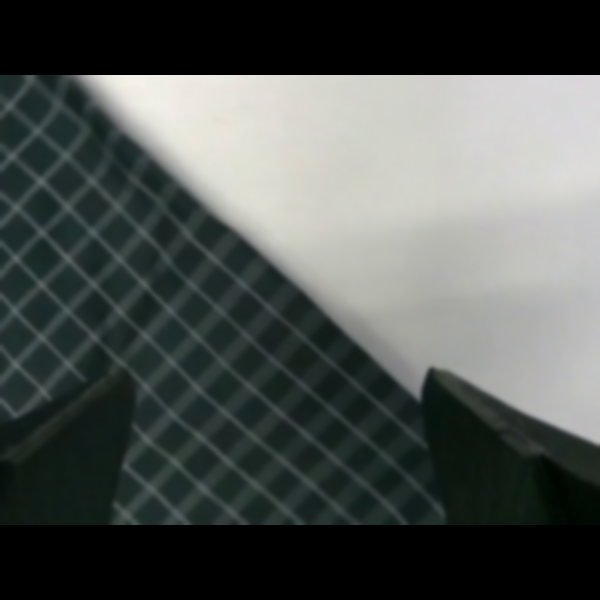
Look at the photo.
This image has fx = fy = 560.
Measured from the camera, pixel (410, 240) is 0.257 metres away.
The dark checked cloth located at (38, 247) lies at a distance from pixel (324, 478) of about 0.162 metres.
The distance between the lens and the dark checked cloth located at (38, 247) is 0.236 metres.
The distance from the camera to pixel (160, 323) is 0.241 metres.
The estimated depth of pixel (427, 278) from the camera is 0.259 metres.
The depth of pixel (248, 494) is 0.250 metres.
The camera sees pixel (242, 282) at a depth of 0.243 metres.
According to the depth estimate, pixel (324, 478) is 0.254 metres from the camera.
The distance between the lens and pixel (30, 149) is 0.234 metres.
